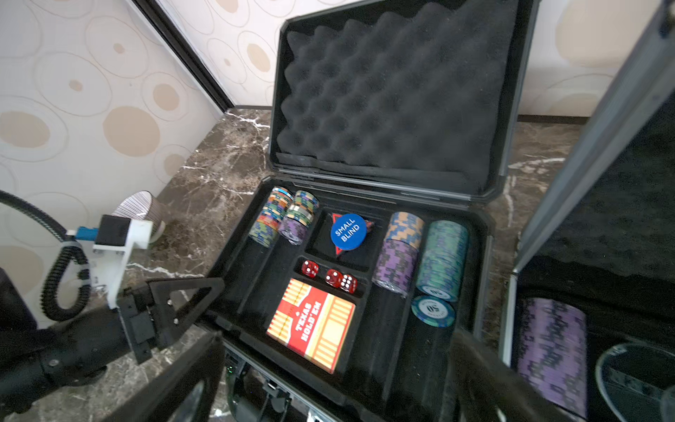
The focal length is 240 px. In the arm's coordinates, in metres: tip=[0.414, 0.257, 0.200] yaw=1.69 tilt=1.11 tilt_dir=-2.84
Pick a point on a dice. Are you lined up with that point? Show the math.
Dice: at (310, 268)
Where the gripper would land if it went straight down: (393, 369)
Offset right in the image: about -0.091 m
Offset up in the image: about 0.103 m
Image right, in the arm's axes = (cos(yaw), sin(yaw)) = (cos(1.69), sin(1.69)) = (-0.119, 0.993)
Image up, in the arm's axes = (-sin(yaw), cos(yaw)) = (-0.993, -0.119)
Move = offset right * image right + offset up * image up = -0.091 * (-0.119, 0.993) + 0.103 * (-0.993, -0.119) = (-0.091, -0.103) m
Goal = tip + move = (0.414, 0.257) + (-0.091, -0.103) = (0.323, 0.154) m
Distance to move = sqrt((-0.091)^2 + (-0.103)^2) = 0.137 m
Lined up (within 0.02 m)? 0.137 >= 0.02, so no
